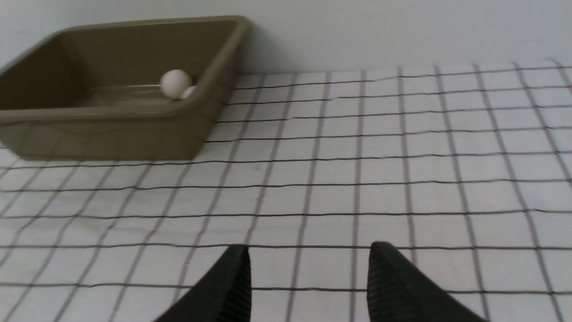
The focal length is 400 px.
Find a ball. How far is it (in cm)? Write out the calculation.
Position in the image: (175, 79)
Opposite edges: (164, 95), (184, 71)
Size in the image = √((184 − 164)² + (95 − 71)²) = 31 px
Physical size ≈ 4.3 cm
Distance from the camera = focal length × physical size / size in the image = 400 × 4.3 / 31 = 55.5 cm
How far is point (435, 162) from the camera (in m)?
0.413
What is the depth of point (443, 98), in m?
0.497
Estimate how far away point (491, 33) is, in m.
0.513
